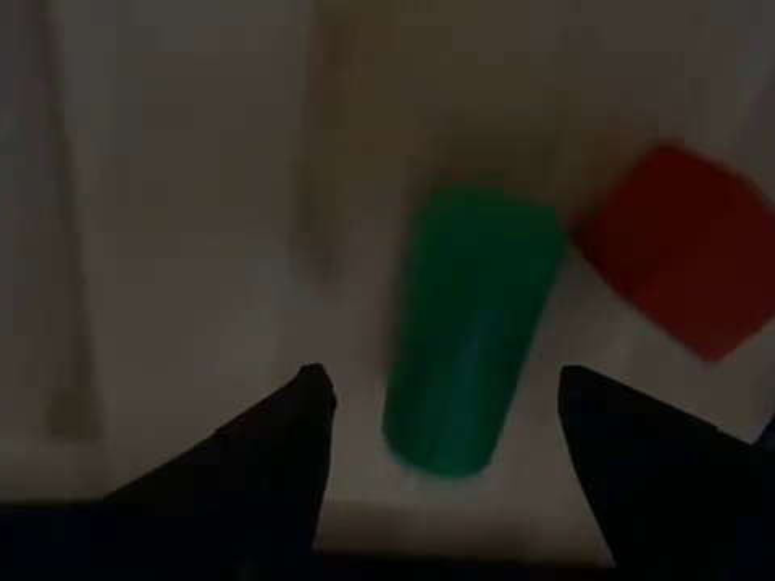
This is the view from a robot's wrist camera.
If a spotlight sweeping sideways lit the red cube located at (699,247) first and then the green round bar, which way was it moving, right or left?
left
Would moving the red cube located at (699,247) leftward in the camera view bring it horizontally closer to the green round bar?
yes
